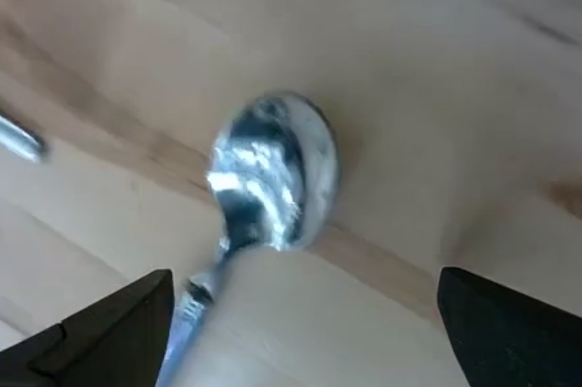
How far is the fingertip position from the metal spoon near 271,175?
1.2 in
